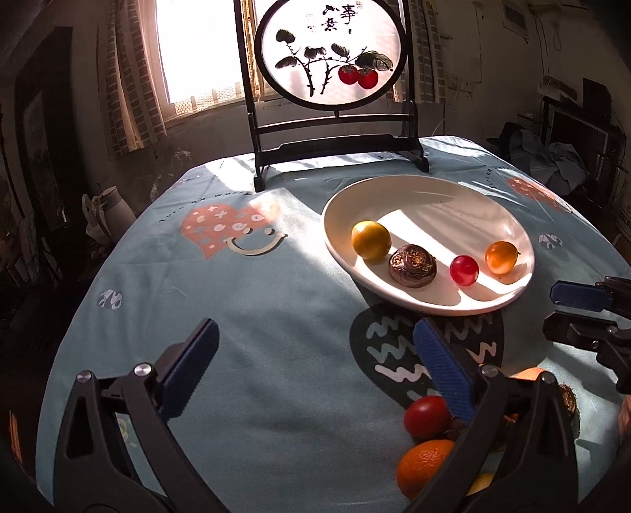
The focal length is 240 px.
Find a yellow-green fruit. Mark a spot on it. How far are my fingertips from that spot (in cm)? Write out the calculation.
Where the fingertips would meet: at (315, 313), depth ≈ 13.1 cm
Yellow-green fruit: at (371, 241), depth ≈ 22.8 cm
Ahead = object depth − fingertip depth = 22.8 − 13.1 = 9.7 cm
Right of the fingertips ≈ 5.4 cm
Down from the fingertips ≈ -4.4 cm
Total distance = √(ahead² + right² + down²) = √(9.7² + 5.4² + (-4.4)²) = 11.9 cm
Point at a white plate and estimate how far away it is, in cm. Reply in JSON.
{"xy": [443, 216], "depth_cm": 30.0}
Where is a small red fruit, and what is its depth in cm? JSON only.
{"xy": [347, 73], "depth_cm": 38.5}
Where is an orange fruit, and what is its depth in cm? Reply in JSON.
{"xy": [500, 255], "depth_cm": 19.0}
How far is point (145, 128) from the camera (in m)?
0.788
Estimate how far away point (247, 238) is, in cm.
30.7
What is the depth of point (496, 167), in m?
0.423
